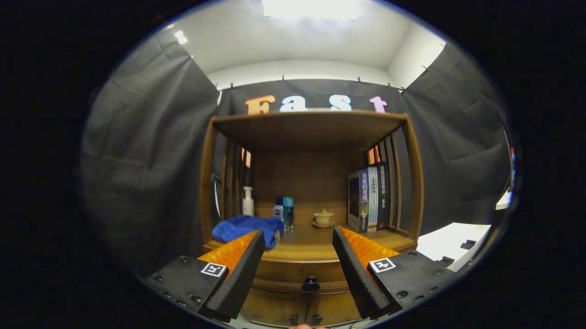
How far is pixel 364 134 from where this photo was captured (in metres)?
0.498

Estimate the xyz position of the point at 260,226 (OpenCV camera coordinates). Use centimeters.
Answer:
(-10.9, 19.4, 41.2)

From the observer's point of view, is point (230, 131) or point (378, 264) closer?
point (378, 264)

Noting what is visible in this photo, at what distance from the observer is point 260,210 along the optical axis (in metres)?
0.700

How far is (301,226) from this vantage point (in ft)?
2.004

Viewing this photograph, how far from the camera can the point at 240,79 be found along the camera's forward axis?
150.2 centimetres

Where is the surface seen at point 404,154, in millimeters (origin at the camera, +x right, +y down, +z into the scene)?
(931, -159, 1051)

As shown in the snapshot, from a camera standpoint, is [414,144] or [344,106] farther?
[344,106]

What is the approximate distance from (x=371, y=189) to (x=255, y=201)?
0.527 meters

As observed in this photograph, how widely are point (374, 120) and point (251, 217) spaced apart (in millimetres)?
552

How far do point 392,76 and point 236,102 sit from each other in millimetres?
2181

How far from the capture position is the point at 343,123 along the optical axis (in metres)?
0.429

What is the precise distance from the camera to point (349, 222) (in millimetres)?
594

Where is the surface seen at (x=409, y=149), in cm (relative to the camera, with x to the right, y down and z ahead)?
(33.7, -7.4, 35.2)

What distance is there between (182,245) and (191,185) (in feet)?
1.699

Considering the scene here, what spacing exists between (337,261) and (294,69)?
208.5cm

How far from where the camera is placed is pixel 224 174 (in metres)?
0.500

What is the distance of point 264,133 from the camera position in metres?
0.507

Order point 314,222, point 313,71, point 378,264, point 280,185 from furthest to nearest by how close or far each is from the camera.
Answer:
point 313,71 > point 280,185 > point 314,222 > point 378,264

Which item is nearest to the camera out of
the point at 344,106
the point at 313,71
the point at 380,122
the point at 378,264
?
the point at 378,264

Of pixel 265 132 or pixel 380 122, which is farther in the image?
pixel 265 132

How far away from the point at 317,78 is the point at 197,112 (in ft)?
4.314

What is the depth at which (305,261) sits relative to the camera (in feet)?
0.946
